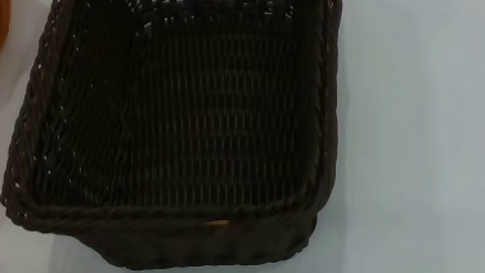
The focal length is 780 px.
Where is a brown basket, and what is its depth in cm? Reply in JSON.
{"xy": [175, 139], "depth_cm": 58.2}
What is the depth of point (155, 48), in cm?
63.3
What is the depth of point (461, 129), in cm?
58.4
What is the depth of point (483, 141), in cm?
57.8
